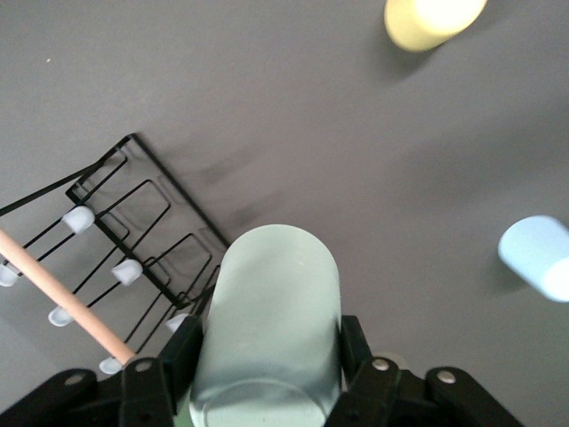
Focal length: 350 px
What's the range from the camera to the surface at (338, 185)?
about 425 mm
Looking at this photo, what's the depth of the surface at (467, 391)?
about 96 mm
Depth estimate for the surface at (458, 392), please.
about 96 mm
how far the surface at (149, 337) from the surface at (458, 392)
about 524 mm
